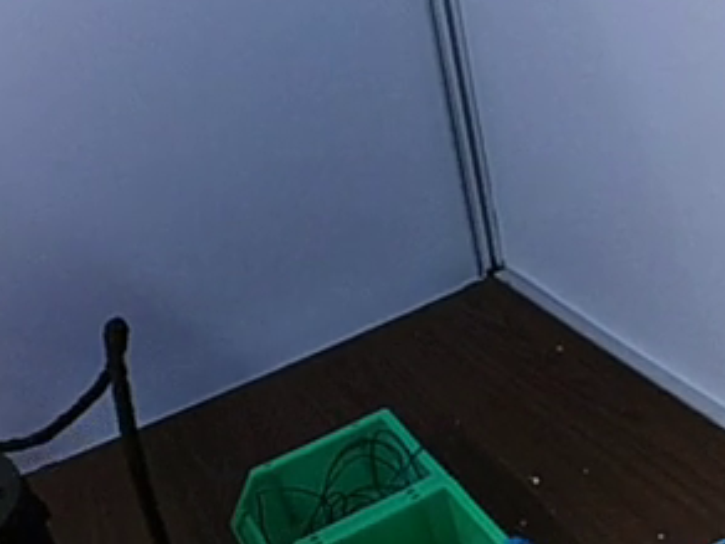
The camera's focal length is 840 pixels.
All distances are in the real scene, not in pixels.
Q: How far is point (378, 209) from point (584, 90)? Round it.
A: 35 centimeters
Q: point (641, 483) further than 30 centimeters from cam
A: yes
Q: How far into the scene is point (584, 90), counting from the camera? Round it.
A: 82 centimeters
Q: Could you tell me how far apart point (626, 314) and point (641, 483) really are? Round it.
A: 24 centimeters
Q: How far does point (85, 281) lie from the point of view of this shot? Round it.
A: 96 centimeters
Q: Let me know whether point (378, 209) is farther from the camera than 200 centimeters.
A: no
Q: Between point (299, 214) and point (3, 177), what's the distance? Round it.
A: 36 centimeters
